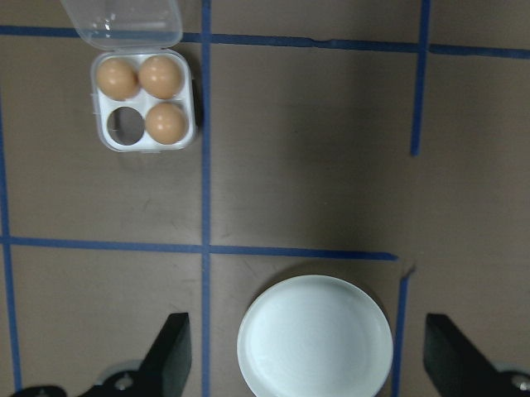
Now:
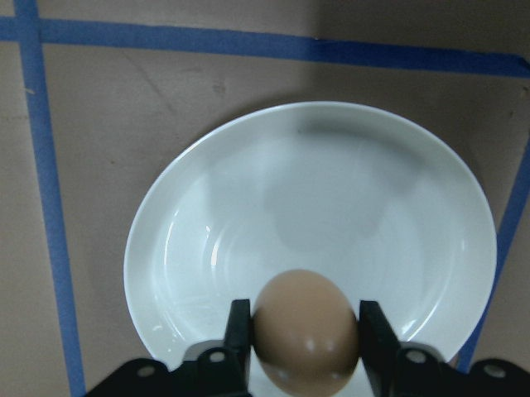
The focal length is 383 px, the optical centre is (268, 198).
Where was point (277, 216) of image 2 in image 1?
[298, 317]
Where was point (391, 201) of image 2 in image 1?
[345, 310]
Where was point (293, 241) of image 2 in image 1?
[305, 328]
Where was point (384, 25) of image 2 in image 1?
[335, 244]
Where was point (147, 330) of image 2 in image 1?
[242, 370]
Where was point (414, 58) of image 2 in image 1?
[347, 254]
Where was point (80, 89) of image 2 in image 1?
[222, 269]
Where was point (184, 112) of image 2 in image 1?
[260, 276]
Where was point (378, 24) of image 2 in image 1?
[332, 244]
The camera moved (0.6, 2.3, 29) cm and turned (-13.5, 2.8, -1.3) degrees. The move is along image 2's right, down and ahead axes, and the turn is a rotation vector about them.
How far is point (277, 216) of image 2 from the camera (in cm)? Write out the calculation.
Same point in image 1: (298, 317)
Lens distortion: small
Corrected for the turn = (298, 317) rotated by (13.5, -2.8, 1.3) degrees = (277, 223)
Parallax in y = 223 - 216 = 7 px, too small to triangulate
Depth by eye ≈ 19.3 cm
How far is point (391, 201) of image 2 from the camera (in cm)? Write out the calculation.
Same point in image 1: (345, 310)
Lens distortion: small
Corrected for the turn = (345, 310) rotated by (13.5, -2.8, 1.3) degrees = (322, 218)
Parallax in x = 322 - 391 = -69 px
Pixels from centre = 322 - 268 = 54 px
Depth = (focal length × move right - pixels from centre × move ahead) / parallax = (383 × 0.6 - 54 × 29) / (-69) = (229.8 - 1566) / (-69) = -1336.2 / (-69) = 19.4 cm
